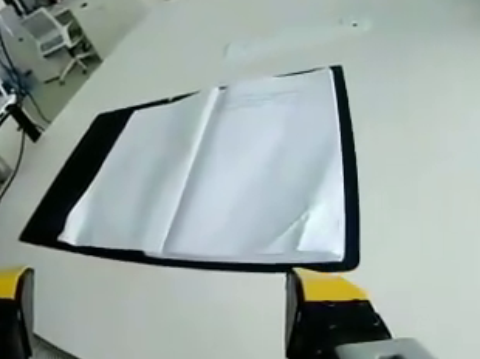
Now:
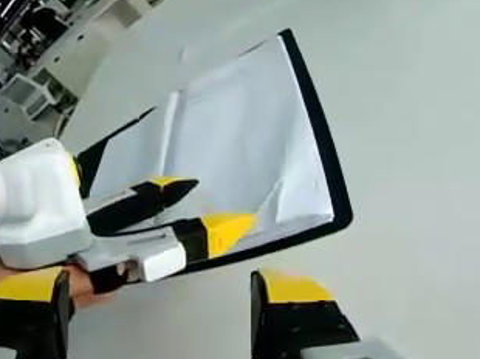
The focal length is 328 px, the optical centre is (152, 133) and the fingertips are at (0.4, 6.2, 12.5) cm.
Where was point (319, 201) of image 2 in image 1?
[336, 241]
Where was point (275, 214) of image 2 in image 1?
[298, 242]
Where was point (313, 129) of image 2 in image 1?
[343, 171]
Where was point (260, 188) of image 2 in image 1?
[287, 211]
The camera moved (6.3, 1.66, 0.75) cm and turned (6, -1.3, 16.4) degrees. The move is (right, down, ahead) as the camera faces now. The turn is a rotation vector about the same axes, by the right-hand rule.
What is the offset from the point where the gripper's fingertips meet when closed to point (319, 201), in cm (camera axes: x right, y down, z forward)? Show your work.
In image 1: (336, 241)
Lens distortion: too large to triangulate
Estimated depth ≈ 22.5 cm
Right of the camera ≈ 12.8 cm
Down from the camera ≈ 5.3 cm
From the fingertips = (right, down, depth) − fingertips = (12.8, 5.3, 22.5) − (0.4, 6.2, 12.5) = (12.4, -0.9, 10.0) cm
Between the fingers? no
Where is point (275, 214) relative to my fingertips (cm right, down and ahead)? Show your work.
In image 1: (298, 242)
Lens distortion: too large to triangulate
Estimated depth ≈ 24.4 cm
Right of the camera ≈ 9.8 cm
Down from the camera ≈ 6.5 cm
From the fingertips = (right, down, depth) − fingertips = (9.8, 6.5, 24.4) − (0.4, 6.2, 12.5) = (9.4, 0.3, 11.9) cm
Between the fingers? no
